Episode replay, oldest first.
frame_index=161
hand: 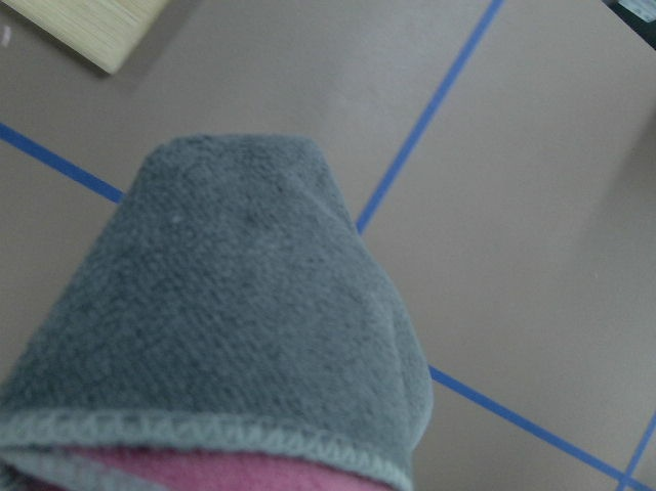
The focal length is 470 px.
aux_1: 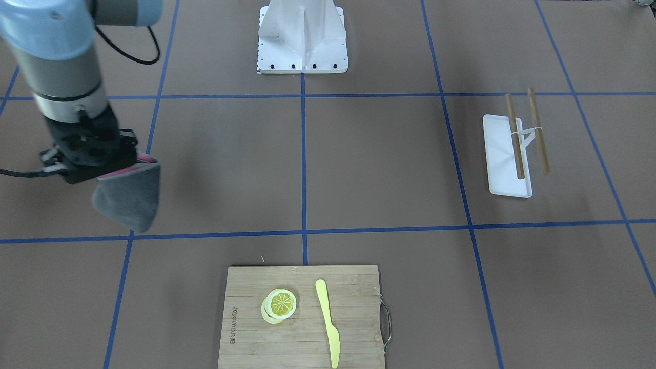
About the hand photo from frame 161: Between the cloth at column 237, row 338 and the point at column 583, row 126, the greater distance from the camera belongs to the point at column 583, row 126.
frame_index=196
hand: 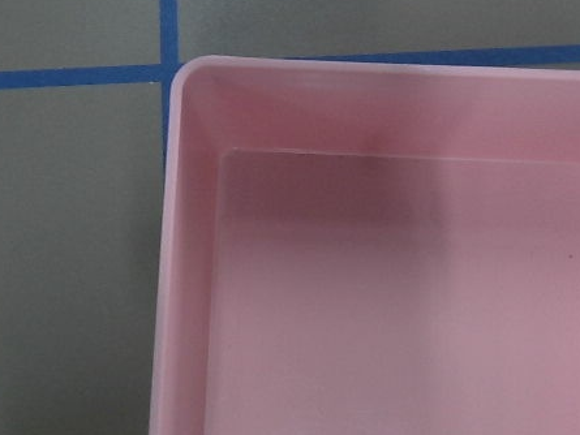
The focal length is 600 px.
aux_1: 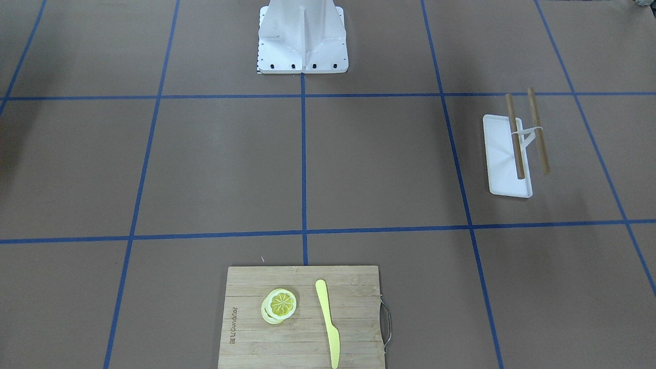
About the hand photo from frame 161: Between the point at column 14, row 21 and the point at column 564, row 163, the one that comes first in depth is the point at column 14, row 21.
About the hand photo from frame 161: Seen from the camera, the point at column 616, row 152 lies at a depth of 477 millimeters.
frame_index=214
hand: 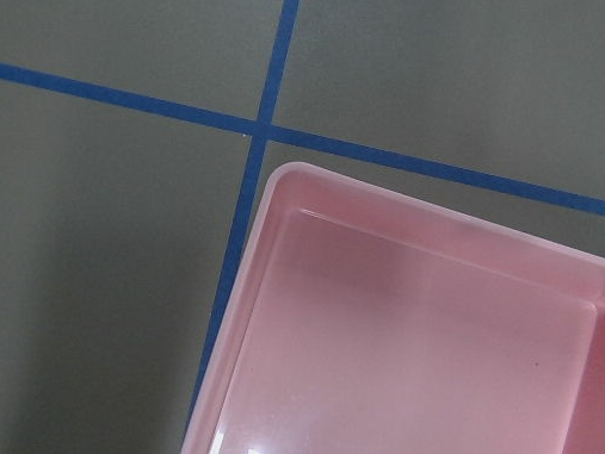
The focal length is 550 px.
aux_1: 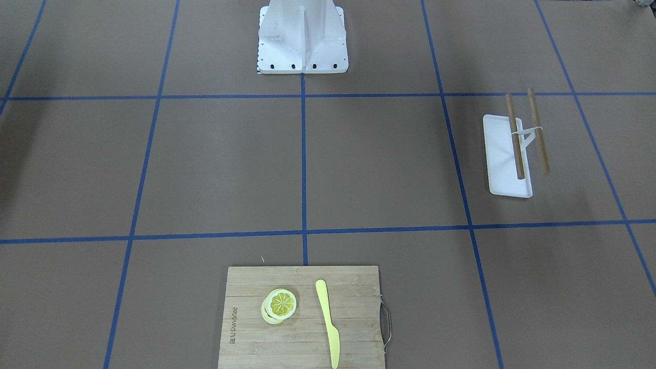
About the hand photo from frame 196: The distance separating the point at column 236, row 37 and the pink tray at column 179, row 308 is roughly 172 millimeters.
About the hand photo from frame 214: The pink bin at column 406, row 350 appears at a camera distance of 360 millimeters.
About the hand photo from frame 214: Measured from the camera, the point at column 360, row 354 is 358 millimeters away.
